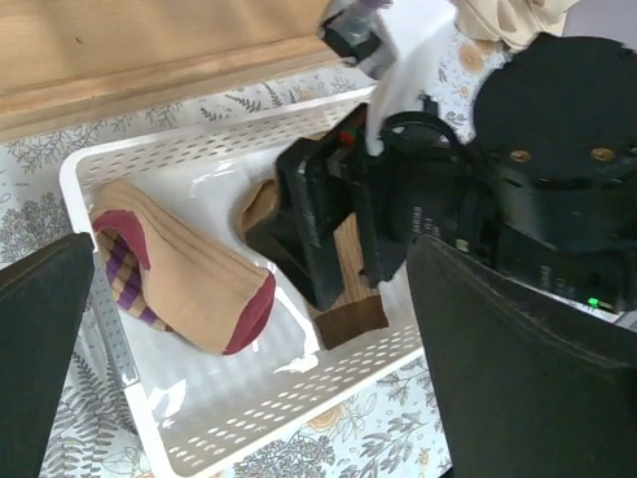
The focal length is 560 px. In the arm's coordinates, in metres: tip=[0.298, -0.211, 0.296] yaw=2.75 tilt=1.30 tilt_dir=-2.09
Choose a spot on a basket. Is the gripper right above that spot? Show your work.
Basket: pixel (202, 134)
Spot straight below the gripper: (107, 329)
Offset right in the picture ≈ 0.053 m
Offset up in the picture ≈ 0.138 m
Picture right, in the arm's axes = (cos(yaw), sin(yaw)) = (cos(2.75), sin(2.75)) = (-0.924, 0.382)
Picture up, in the arm's axes = (-sin(yaw), cos(yaw)) = (-0.382, -0.924)
Move = offset right × picture right + offset up × picture up = 0.053 × (-0.924, 0.382) + 0.138 × (-0.382, -0.924) = (-0.102, -0.107) m
New position = tip + move = (0.298, -0.211) + (-0.102, -0.107) = (0.196, -0.318) m
Length of the move = √((-0.102)² + (-0.107)²) = 0.148 m
Lined up (within 0.02 m)? 0.148 ≥ 0.02, so no
